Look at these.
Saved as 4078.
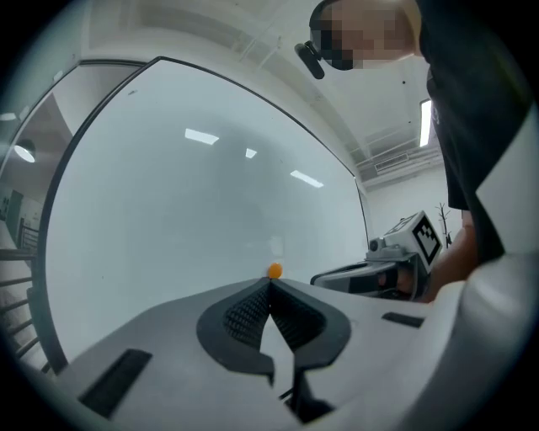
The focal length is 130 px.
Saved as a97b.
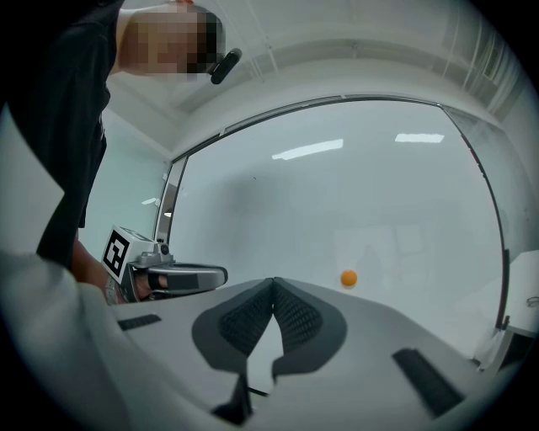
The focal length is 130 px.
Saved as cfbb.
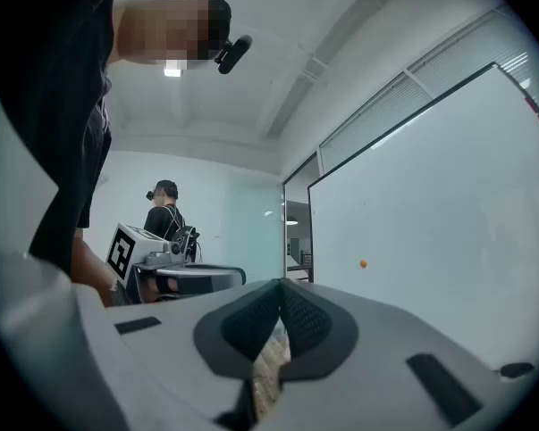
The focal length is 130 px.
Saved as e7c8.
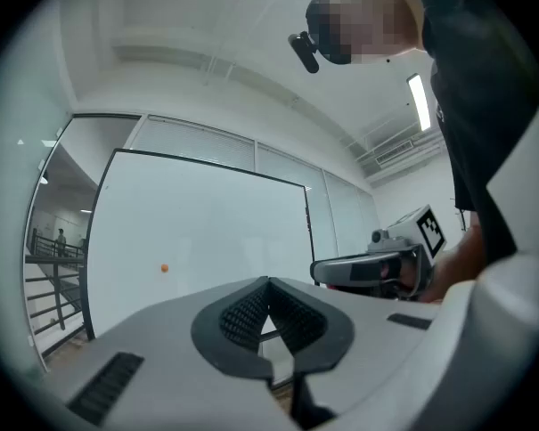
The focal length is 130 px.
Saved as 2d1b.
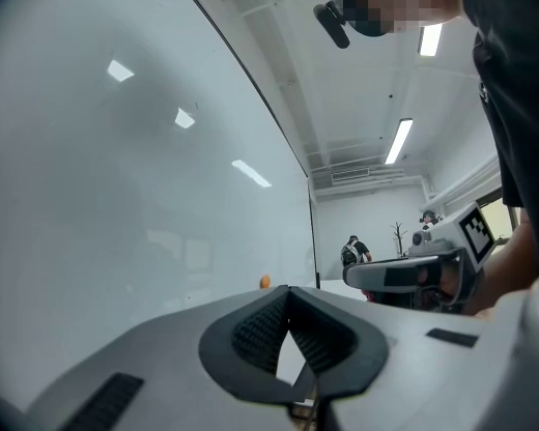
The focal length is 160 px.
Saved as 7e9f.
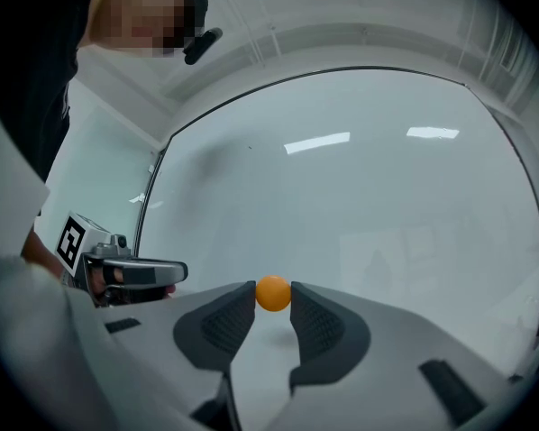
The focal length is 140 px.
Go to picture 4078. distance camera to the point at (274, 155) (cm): 30
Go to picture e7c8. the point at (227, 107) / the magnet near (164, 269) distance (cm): 171
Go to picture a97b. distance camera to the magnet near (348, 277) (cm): 20
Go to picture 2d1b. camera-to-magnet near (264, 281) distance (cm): 32
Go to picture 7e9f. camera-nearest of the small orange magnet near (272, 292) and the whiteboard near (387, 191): small orange magnet
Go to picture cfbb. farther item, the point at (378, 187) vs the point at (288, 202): point at (288, 202)
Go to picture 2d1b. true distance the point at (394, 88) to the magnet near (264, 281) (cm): 302
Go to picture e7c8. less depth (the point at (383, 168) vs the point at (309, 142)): point at (309, 142)
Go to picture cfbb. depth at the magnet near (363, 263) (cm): 49
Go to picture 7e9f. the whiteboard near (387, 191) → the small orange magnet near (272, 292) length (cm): 18
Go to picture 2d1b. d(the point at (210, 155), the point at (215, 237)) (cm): 12
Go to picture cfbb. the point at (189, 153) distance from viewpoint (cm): 198
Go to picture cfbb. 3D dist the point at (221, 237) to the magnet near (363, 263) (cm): 162
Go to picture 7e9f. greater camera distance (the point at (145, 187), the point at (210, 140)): point at (145, 187)
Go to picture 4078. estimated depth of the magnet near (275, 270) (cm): 23
